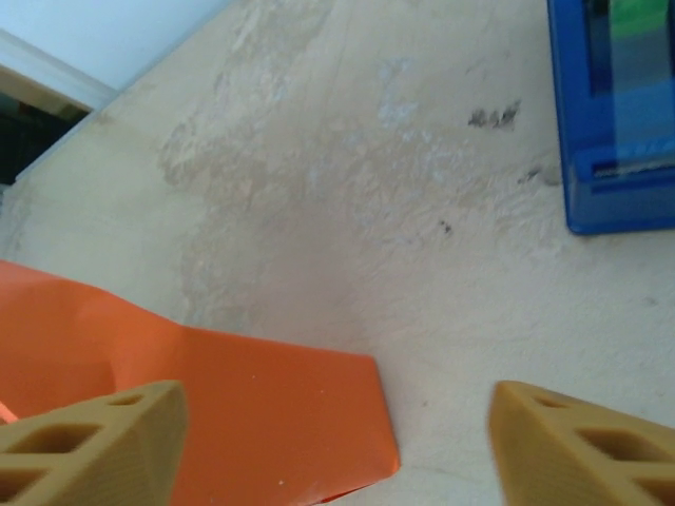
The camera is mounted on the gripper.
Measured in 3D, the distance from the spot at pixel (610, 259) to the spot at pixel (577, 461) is 7.0 inches.
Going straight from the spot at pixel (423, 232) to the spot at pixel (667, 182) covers 5.2 inches.
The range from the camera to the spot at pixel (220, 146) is 15.9 inches.
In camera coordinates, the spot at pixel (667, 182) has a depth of 6.0 inches.
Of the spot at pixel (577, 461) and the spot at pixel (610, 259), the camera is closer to the spot at pixel (577, 461).
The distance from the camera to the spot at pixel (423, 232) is 10.5 inches.
